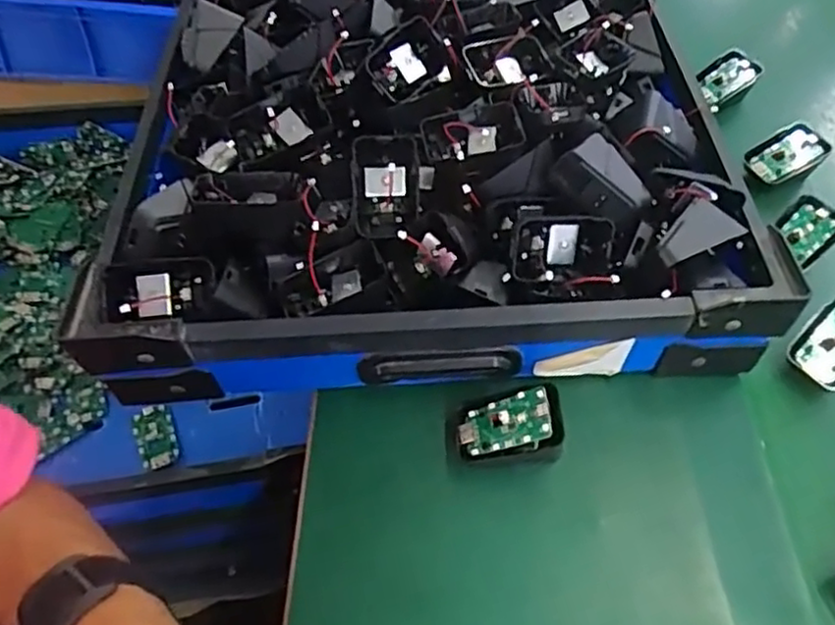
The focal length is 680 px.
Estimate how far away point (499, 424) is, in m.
0.405
